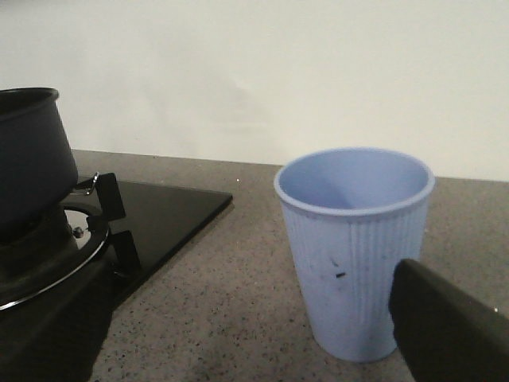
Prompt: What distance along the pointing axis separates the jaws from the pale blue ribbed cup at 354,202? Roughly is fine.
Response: 13 cm

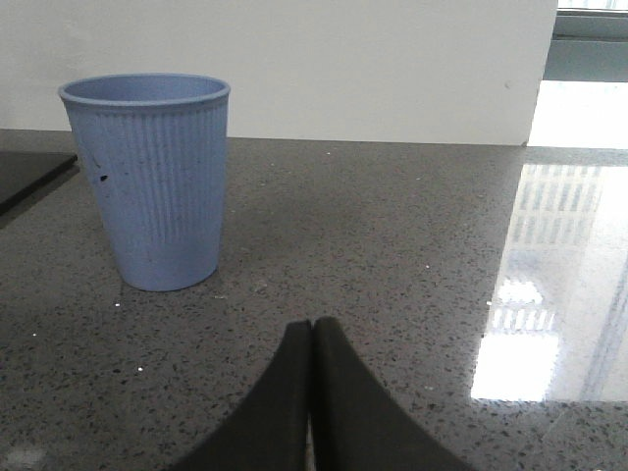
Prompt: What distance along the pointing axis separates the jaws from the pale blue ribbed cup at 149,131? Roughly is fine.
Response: 12 cm

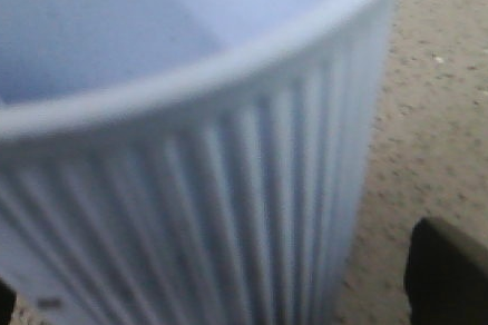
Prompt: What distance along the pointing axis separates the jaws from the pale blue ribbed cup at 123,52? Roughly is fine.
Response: 2 cm

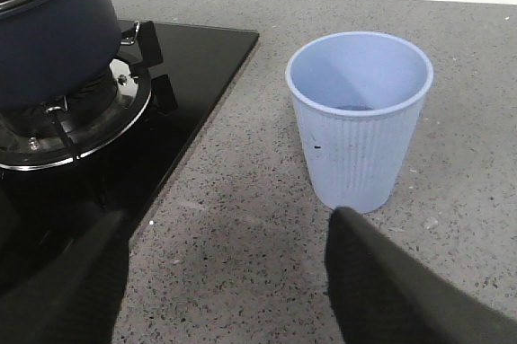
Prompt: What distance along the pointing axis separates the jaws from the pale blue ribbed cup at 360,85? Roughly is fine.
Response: 20 cm

